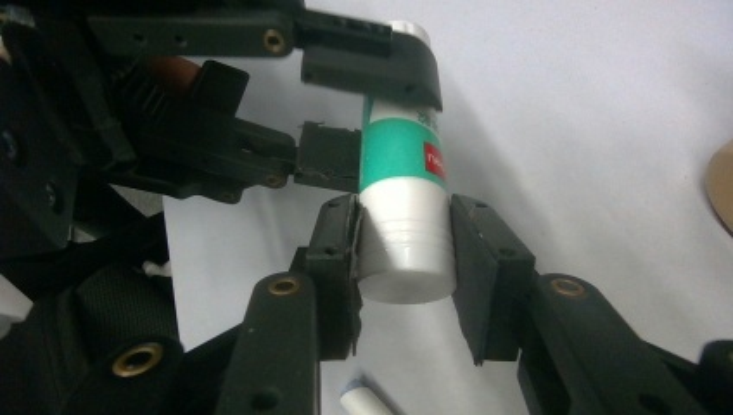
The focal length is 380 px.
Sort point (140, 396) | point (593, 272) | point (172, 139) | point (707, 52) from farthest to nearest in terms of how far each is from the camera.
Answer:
1. point (707, 52)
2. point (593, 272)
3. point (172, 139)
4. point (140, 396)

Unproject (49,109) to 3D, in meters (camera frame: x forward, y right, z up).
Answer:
(0.104, -0.088, 0.027)

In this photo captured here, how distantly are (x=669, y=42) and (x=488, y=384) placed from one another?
198mm

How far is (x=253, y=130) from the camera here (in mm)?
137

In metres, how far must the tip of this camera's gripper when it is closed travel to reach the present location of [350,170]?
0.032

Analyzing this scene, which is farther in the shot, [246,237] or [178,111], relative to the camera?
[246,237]

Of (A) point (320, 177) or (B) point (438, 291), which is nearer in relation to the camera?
(B) point (438, 291)

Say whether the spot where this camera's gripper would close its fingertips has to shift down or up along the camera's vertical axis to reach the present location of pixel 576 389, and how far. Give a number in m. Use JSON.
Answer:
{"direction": "down", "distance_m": 0.018}

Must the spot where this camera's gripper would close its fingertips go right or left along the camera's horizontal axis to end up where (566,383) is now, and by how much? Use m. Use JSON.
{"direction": "right", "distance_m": 0.020}

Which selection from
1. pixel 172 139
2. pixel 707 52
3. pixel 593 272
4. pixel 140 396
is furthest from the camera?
pixel 707 52

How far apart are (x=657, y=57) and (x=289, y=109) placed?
209 millimetres

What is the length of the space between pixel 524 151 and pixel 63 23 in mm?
185

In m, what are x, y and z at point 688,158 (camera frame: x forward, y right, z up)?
(0.170, 0.147, 0.022)

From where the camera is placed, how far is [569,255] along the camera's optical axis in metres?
0.166

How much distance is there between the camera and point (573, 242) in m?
0.168

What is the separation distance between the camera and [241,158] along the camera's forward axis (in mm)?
130

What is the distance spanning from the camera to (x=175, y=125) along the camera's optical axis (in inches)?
4.94

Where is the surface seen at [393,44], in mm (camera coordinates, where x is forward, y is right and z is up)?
(97, 7, 42)

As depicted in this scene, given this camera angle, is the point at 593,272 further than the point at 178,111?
Yes

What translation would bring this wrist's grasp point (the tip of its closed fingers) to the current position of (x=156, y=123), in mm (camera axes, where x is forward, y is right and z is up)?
(10, -77, 34)

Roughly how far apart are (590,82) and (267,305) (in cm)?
20.9

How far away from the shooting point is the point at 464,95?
21.5 centimetres

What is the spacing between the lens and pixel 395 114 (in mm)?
92

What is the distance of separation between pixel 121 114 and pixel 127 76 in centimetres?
1.3

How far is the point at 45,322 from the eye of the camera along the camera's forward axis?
22.9 centimetres

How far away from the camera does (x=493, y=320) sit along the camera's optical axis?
7.0cm

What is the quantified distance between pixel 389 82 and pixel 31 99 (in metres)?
0.096
